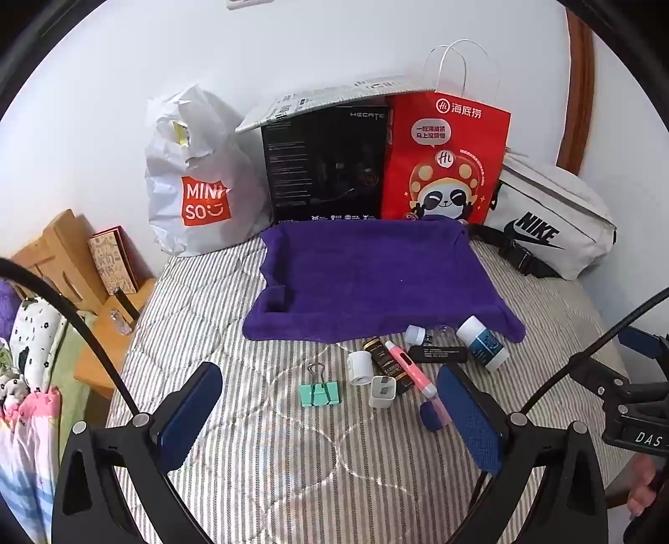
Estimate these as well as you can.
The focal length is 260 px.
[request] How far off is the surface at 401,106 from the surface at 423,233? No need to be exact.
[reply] 23 cm
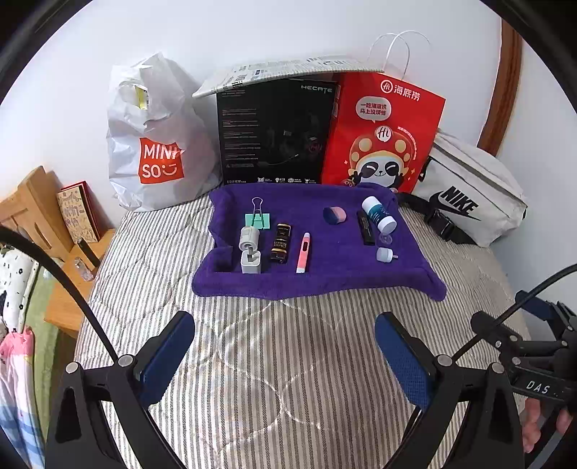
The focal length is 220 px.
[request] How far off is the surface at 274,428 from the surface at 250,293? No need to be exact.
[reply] 18 cm
